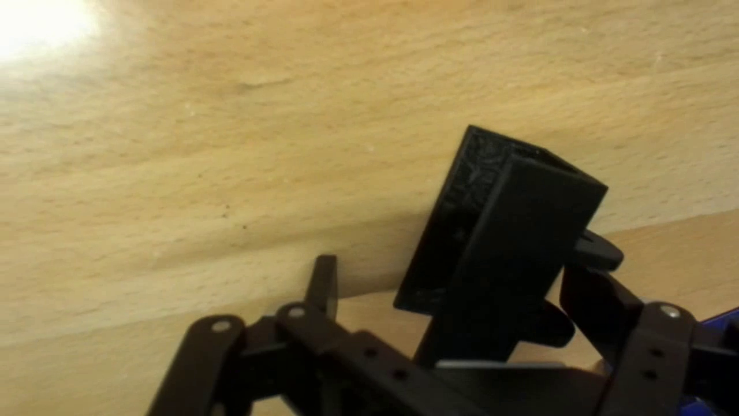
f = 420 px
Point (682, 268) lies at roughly 18 centimeters from the camera.
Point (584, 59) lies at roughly 14 centimeters from the camera.
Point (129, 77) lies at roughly 12 centimeters from the camera.
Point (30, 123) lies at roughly 12 centimeters from the camera.
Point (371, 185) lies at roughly 15 centimeters from the camera.
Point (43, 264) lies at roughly 14 centimeters from the camera.
